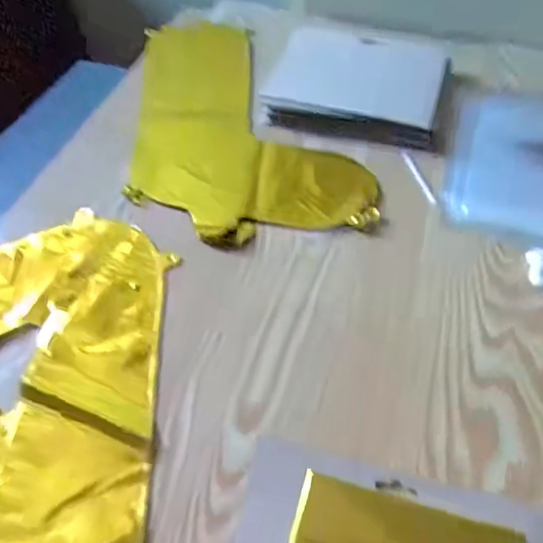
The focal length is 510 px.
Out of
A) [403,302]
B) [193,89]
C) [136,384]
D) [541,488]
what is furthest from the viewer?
[193,89]

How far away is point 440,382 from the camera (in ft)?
1.285

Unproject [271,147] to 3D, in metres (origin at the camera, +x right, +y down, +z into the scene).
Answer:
(0.000, -0.140, 0.574)

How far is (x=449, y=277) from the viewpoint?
1.494 ft

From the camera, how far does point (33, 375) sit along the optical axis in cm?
38.7

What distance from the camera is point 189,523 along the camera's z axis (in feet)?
1.070

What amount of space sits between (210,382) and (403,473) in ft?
0.499

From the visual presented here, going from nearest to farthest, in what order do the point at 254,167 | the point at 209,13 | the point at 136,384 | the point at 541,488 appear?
the point at 541,488, the point at 136,384, the point at 254,167, the point at 209,13

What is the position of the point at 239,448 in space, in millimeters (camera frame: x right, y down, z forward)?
(-23, 125, 359)

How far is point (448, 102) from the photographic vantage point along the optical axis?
0.591 meters

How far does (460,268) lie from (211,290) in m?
0.225

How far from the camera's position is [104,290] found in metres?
0.447

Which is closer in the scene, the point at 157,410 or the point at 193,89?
the point at 157,410

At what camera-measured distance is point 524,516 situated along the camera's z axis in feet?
1.074

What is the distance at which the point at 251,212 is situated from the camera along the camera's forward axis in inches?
20.04

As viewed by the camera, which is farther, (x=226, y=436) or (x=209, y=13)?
(x=209, y=13)

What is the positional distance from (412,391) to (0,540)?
29.6 centimetres

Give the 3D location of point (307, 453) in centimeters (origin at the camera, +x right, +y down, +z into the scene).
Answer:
(2.5, 12.7, 35.8)

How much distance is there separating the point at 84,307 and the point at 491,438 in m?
0.335

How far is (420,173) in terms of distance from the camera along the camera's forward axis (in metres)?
0.545

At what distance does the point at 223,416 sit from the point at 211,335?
0.071 m

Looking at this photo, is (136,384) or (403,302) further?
(403,302)

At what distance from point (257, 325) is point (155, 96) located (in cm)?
34.9
